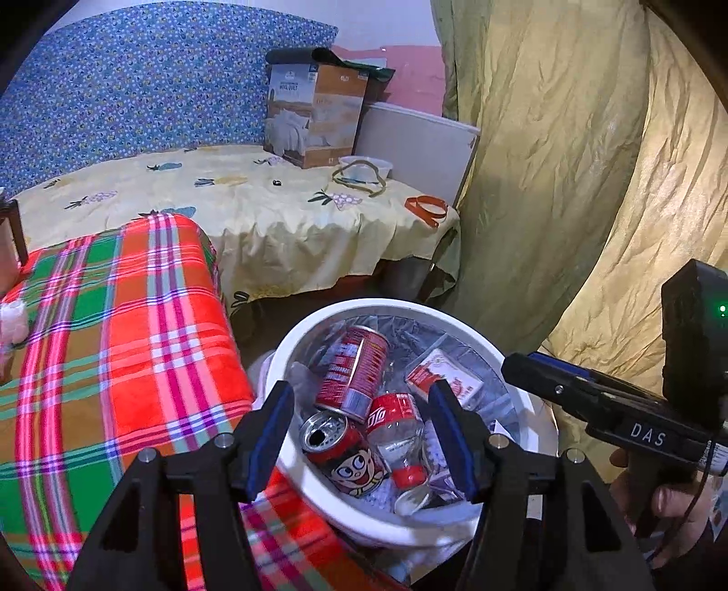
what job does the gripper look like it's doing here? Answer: It seems to be picking up trash or dropping it into a bin.
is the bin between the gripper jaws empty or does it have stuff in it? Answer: has stuff in it
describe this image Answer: A black gripper is held over a round white bin of cans, a plastic bottle and other trash, beside a plaid-covered surface, with a cloth-covered surface holding a cardboard box and gold-green curtains behind.
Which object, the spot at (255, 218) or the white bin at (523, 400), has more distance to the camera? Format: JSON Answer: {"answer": "spot at (255, 218)"}
